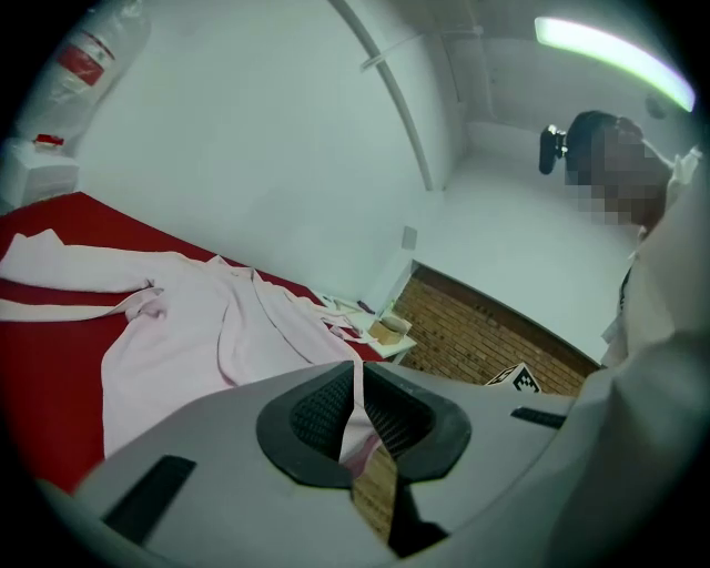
When you look at this picture and think about how far things are from the camera, which would you say is nearer, point (470, 314) or point (252, 209)? point (252, 209)
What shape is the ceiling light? The ceiling light is a long, narrow tube shape that looks curved in this view.
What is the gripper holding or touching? A strip of the pale pink fabric runs between the gripper's black jaws, which appear to be holding it.
If I drew a straight line from point (205, 290) to point (346, 249), how long would it be (centimeters)? Leave out the unit. 88.4
Which is the more faraway one, point (216, 211) or the spot at pixel (356, 416)? point (216, 211)
what's the real distance the spot at pixel (356, 416) to point (216, 211)
I need it in centimeters. Leave out the unit. 80.2
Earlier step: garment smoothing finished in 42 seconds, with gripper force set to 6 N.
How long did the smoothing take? The smoothing took 42 seconds.
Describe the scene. A pale pink garment is spread out on a red surface beside a white wall, with a gripper in the foreground. A person wearing something strapped to their head stands on the right under a bright ceiling light. A brown brick-patterned area and a black-and-white marker are visible in the background.
